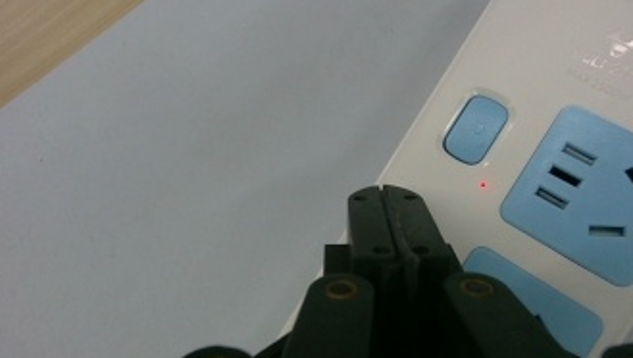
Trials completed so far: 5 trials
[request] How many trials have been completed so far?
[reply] 5 trials
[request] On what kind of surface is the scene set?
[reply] The scene is set on a plain, light grey surface, with a wood-toned area beside it.
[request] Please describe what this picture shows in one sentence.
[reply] A black robotic gripper is positioned over a white power strip with blue socket panels, a blue switch and a lit red indicator.
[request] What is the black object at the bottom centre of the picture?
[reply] A robotic gripper
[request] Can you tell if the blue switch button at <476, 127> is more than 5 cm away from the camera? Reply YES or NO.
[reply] YES.
